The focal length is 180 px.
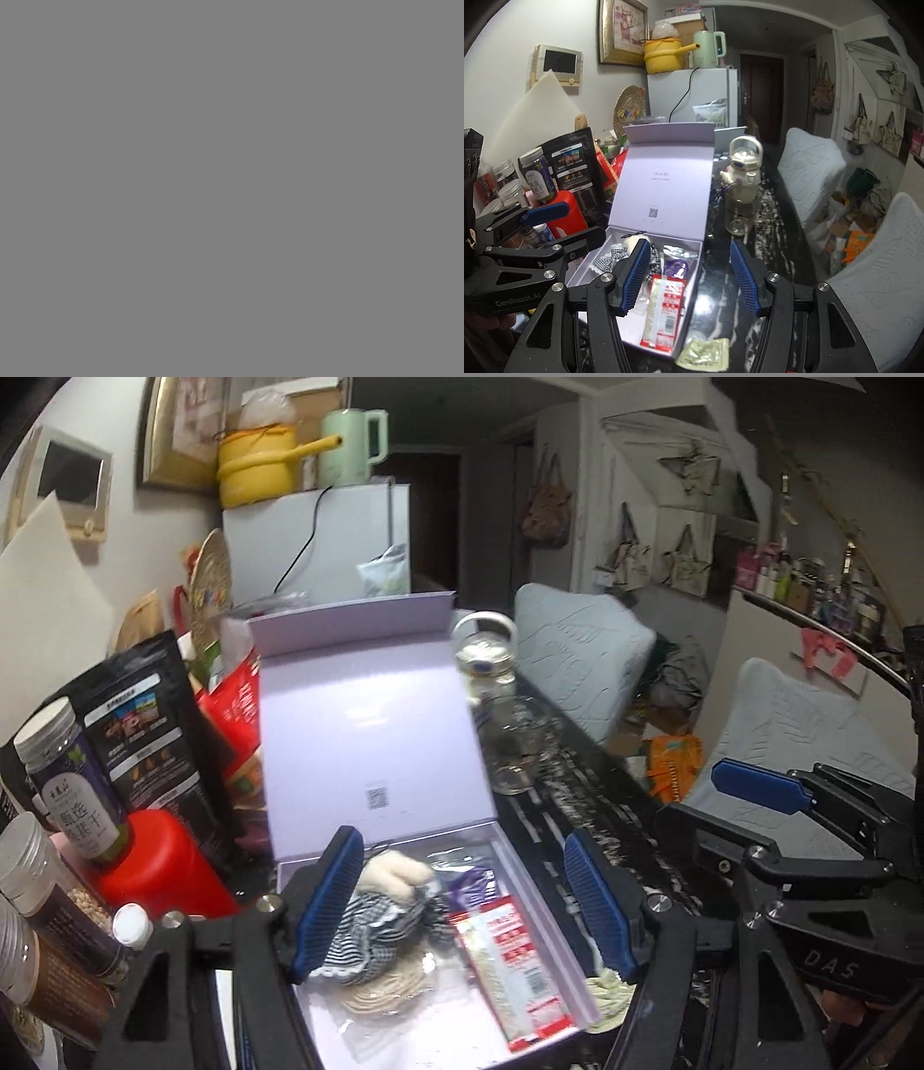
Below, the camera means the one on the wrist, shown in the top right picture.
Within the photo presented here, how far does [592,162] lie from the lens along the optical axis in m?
0.38

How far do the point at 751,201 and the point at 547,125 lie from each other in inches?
24.26

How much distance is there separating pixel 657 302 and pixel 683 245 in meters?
0.13

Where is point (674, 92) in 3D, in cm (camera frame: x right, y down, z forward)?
(-9.2, -57.5, 87.0)

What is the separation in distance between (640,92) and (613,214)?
0.57 meters

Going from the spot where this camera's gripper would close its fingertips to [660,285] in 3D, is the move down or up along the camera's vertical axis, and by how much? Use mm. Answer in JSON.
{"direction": "down", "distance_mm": 118}

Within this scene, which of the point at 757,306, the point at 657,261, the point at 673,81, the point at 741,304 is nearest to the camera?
the point at 757,306

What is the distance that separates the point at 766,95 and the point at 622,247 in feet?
12.69

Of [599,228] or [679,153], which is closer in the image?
[599,228]

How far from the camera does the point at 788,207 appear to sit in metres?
0.50

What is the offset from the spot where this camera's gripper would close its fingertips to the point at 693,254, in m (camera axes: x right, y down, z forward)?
(0.003, 0.080, 0.205)

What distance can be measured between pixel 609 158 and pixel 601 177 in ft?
0.98

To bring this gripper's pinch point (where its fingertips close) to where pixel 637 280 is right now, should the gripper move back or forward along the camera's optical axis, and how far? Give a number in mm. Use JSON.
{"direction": "back", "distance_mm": 41}

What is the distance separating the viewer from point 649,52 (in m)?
0.72

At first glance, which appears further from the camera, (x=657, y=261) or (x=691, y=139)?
(x=691, y=139)

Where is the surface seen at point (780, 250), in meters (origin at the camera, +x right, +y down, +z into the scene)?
(0.213, 0.129, 0.367)

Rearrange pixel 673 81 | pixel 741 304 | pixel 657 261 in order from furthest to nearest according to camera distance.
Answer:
pixel 673 81
pixel 657 261
pixel 741 304

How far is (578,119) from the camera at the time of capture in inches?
13.54

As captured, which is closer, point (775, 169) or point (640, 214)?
point (640, 214)

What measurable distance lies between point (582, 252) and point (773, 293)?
0.12m

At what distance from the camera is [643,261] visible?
10.3 centimetres

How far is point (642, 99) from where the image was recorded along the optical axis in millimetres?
698

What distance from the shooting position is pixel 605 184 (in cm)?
41.4

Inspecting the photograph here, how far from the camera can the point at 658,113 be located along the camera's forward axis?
960 mm

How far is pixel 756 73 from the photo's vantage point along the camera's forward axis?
280.3 centimetres

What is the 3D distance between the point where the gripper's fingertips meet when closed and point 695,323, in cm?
21.6

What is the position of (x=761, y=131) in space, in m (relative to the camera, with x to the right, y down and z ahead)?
(1.543, -1.395, 3.452)
